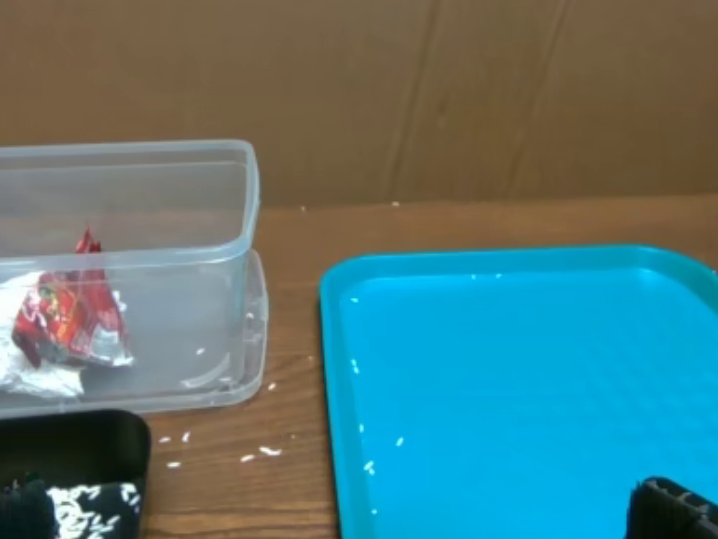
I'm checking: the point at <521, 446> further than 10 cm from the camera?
Yes.
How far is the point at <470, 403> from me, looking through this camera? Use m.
Around 0.358 m.
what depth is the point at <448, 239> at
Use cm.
Around 55.4 cm.
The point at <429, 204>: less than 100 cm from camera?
Yes.
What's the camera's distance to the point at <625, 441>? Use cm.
Around 33.4 cm.
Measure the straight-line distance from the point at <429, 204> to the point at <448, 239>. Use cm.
Around 8.3 cm.
